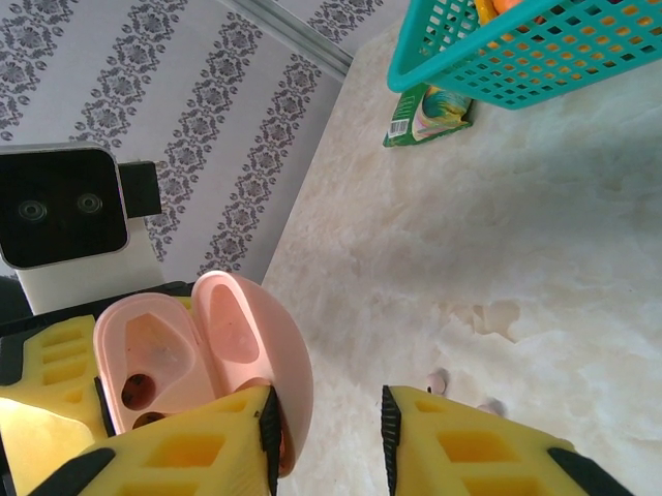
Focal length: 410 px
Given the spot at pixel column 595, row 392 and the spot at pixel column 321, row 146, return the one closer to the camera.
the spot at pixel column 595, row 392

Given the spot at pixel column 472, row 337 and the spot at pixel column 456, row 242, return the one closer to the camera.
the spot at pixel column 472, row 337

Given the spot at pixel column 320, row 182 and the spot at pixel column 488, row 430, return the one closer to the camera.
the spot at pixel column 488, row 430

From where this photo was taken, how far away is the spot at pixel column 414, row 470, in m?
0.063 meters

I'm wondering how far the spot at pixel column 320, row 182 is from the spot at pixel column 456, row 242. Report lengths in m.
0.378 meters

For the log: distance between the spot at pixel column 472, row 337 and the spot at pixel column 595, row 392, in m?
0.090 meters

